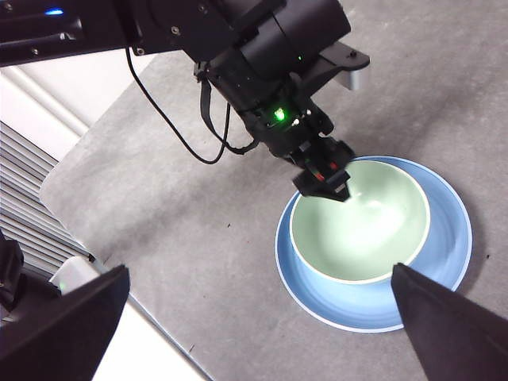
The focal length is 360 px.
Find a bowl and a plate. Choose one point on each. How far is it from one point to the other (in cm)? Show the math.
Bowl: at (362, 218), depth ~ 40.6 cm
Plate: at (448, 262), depth ~ 34.5 cm
Gap in the image plane ~ 7.4 cm
Depth gap = 40.6 - 34.5 = 6.1 cm
Total distance = sqrt(gap in the image plane**2 + depth gap**2) = sqrt(7.4**2 + 6.1**2) = 9.6 cm
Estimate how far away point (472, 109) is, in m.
0.426
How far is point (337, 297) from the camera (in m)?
0.372
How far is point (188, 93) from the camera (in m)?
0.693
